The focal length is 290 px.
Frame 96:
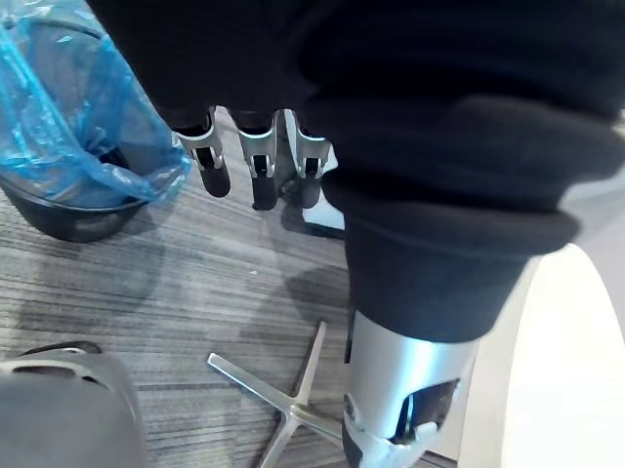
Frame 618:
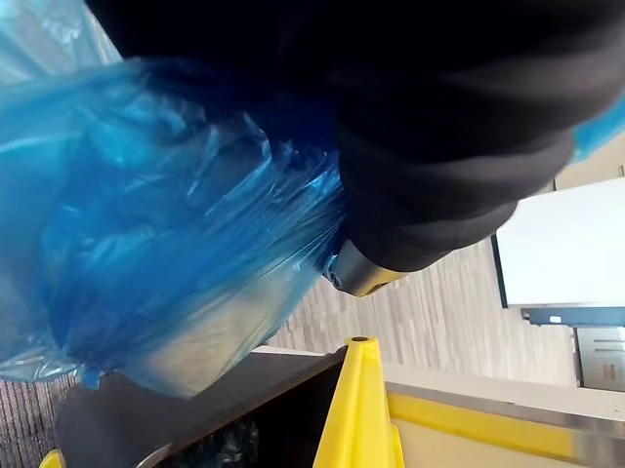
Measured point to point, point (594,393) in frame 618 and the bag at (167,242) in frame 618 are 399 millimeters apart.
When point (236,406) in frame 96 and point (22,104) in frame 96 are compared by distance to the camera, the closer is point (22,104) in frame 96.
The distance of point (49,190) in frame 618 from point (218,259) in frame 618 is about 64 millimeters.
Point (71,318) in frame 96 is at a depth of 476 millimeters.
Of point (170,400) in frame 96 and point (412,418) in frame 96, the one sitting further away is point (170,400) in frame 96.
